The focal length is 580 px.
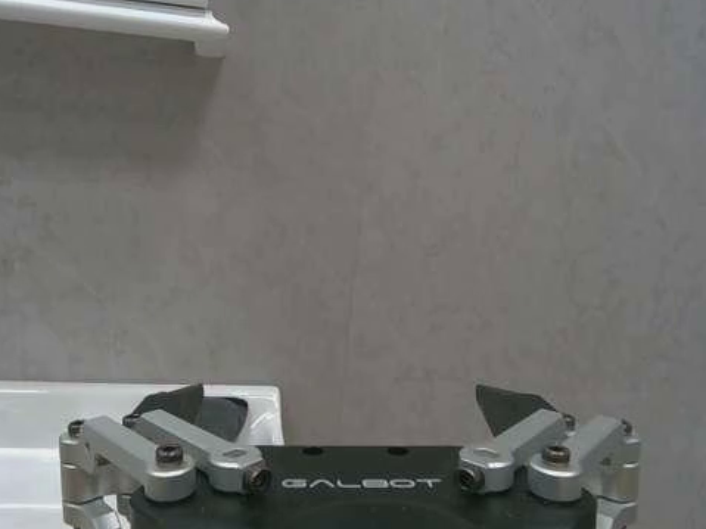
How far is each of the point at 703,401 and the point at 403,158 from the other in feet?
1.862

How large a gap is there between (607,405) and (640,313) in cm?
13.5

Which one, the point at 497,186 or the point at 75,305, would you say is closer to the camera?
the point at 75,305

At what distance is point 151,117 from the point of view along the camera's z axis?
585 mm

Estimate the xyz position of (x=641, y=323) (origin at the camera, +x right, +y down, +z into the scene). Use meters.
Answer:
(0.382, 0.078, 0.788)

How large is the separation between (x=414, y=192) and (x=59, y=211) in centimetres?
39.1

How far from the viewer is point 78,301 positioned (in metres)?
0.606

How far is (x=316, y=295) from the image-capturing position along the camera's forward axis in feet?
2.200

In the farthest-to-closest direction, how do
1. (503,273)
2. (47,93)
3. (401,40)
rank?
(503,273)
(401,40)
(47,93)

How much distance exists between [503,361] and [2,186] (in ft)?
2.026

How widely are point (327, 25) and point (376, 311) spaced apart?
327 millimetres

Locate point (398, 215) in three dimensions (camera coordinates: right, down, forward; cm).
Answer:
(5.2, -5.7, 67.5)

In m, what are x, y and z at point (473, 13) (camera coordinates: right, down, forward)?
(0.134, -0.280, 0.648)

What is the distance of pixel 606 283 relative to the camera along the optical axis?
30.00 inches

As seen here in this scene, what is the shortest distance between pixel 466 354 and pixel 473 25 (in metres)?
0.390

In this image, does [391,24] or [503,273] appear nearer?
[391,24]

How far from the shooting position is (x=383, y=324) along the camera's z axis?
0.699m

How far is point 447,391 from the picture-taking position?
73.9 cm

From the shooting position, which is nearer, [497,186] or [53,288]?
[53,288]

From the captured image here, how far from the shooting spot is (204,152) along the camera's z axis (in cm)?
60.6

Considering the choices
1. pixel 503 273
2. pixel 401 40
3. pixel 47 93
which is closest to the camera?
pixel 47 93

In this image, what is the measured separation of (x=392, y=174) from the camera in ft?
2.173

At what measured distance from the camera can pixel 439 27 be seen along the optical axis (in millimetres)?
641
